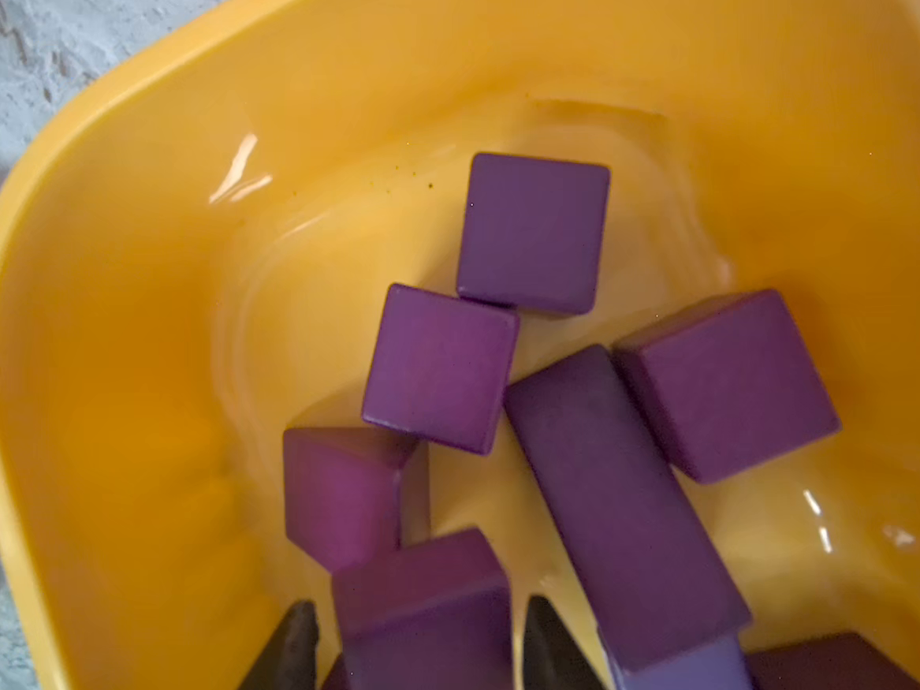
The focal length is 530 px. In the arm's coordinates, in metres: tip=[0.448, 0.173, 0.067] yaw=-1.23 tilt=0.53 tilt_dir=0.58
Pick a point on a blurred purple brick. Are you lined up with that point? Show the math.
Blurred purple brick: at (423, 648)
Where the gripper would land: (415, 630)
Error right in the picture ≈ 0.003 m
Error up in the picture ≈ 0.002 m
Picture right, in the arm's axes = (cos(yaw), sin(yaw)) = (cos(-1.23), sin(-1.23)) = (0.334, -0.942)
Picture up, in the arm's axes = (-sin(yaw), cos(yaw)) = (0.942, 0.334)
Move = error right × picture right + error up × picture up = 0.003 × (0.334, -0.942) + 0.002 × (0.942, 0.334) = (0.003, -0.002) m
Goal = tip + move = (0.448, 0.173) + (0.003, -0.002) = (0.451, 0.171) m
Length of the move = √(0.003² + (-0.002)²) = 0.004 m
Lined up (within 0.02 m)? 0.004 < 0.02, so yes
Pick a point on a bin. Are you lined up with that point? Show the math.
Bin: at (113, 320)
Where the gripper would land: (415, 630)
Error right in the picture ≈ -0.069 m
Error up in the picture ≈ 0.052 m
Picture right, in the arm's axes = (cos(yaw), sin(yaw)) = (cos(-1.23), sin(-1.23)) = (0.334, -0.942)
Picture up, in the arm's axes = (-sin(yaw), cos(yaw)) = (0.942, 0.334)
Move = error right × picture right + error up × picture up = -0.069 × (0.334, -0.942) + 0.052 × (0.942, 0.334) = (0.026, 0.082) m
Goal = tip + move = (0.448, 0.173) + (0.026, 0.082) = (0.474, 0.255) m
Length of the move = √(0.026² + 0.082²) = 0.086 m
Lined up (within 0.02 m)? 0.086 ≥ 0.02, so no
